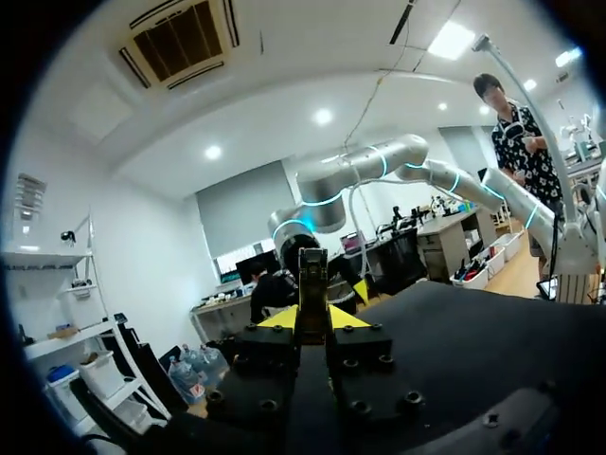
<question>how far away is pixel (314,159) from the camera in this shot
(in meters)</question>
<answer>3.33</answer>
<question>Estimate the distance from the camera to pixel (460,361). (in meters)</question>
<answer>0.23</answer>
<question>Give me the depth of pixel (209,191). (in meters)</question>
<answer>3.23</answer>
<question>distance between pixel (209,191) and pixel (319,191) in meters?</question>
<answer>3.42</answer>
<question>Estimate the distance from the camera to pixel (319,191). (in meters)</question>
<answer>0.45</answer>
